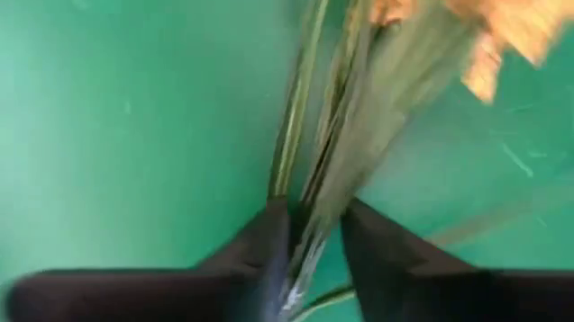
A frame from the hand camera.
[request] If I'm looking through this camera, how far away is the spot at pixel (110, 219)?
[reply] Close to 0.11 meters.
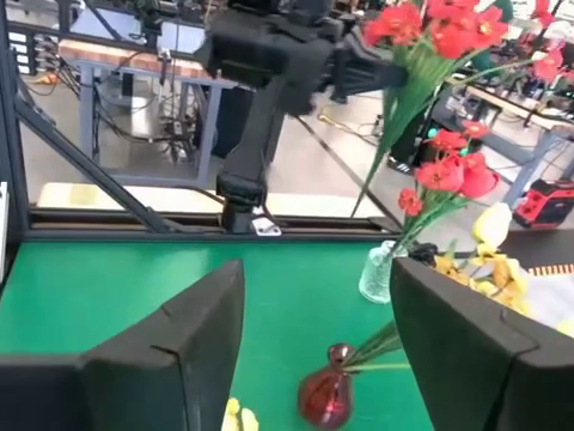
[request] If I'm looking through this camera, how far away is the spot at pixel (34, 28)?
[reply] Close to 1.59 meters.
